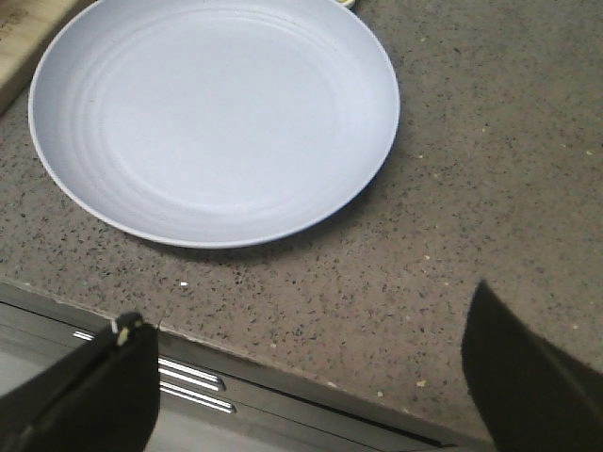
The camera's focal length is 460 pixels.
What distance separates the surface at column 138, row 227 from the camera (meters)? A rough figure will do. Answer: 0.25 meters
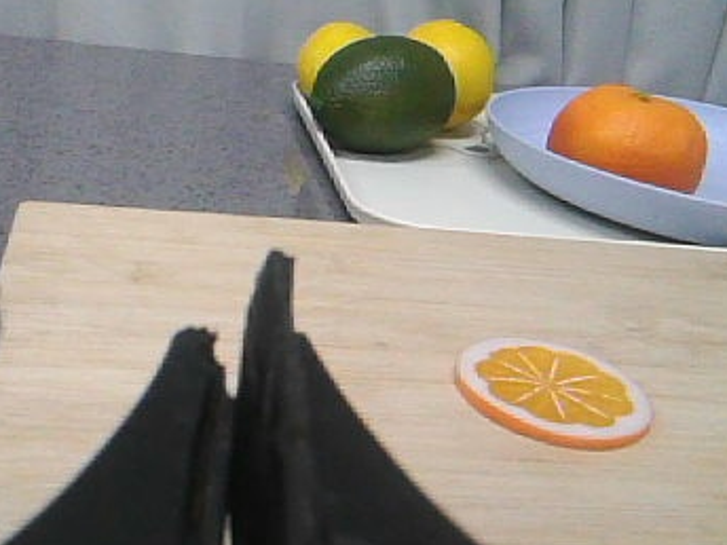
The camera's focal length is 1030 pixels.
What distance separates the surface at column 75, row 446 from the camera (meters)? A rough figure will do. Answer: 0.26 meters
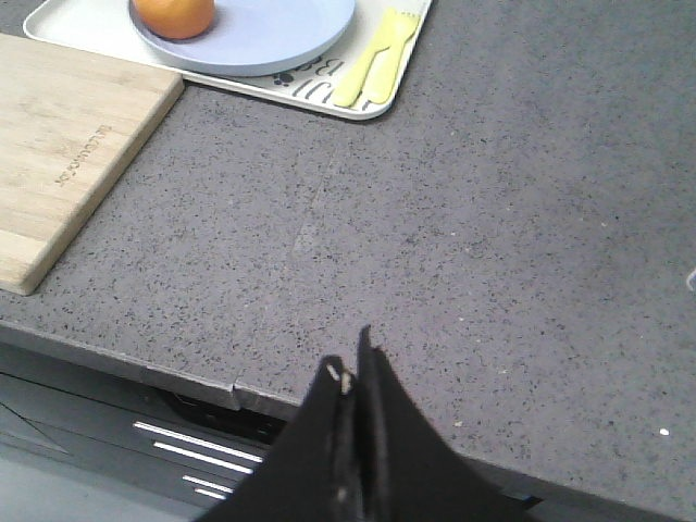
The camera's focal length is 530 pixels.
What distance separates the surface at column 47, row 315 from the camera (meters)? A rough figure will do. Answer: 0.36 meters
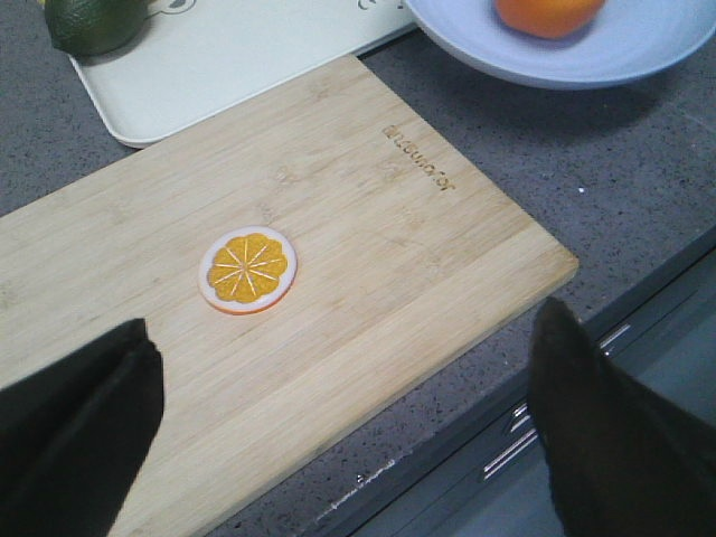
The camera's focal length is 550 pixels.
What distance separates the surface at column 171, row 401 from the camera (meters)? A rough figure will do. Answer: 0.28 meters
